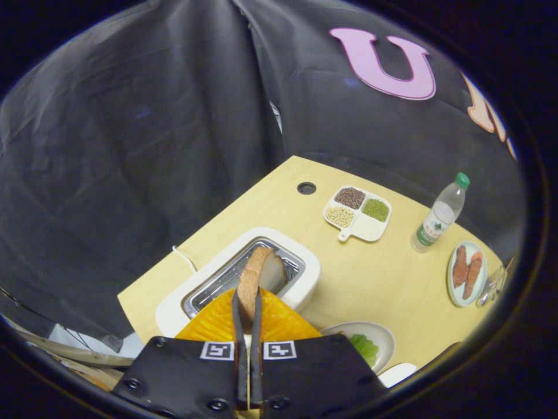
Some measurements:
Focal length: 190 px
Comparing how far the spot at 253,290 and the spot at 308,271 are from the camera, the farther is the spot at 308,271.
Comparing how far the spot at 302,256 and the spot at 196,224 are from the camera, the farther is the spot at 196,224.
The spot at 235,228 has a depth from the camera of 47 cm.
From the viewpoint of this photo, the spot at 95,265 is 45 cm away.
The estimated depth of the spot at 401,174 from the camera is 53 cm.
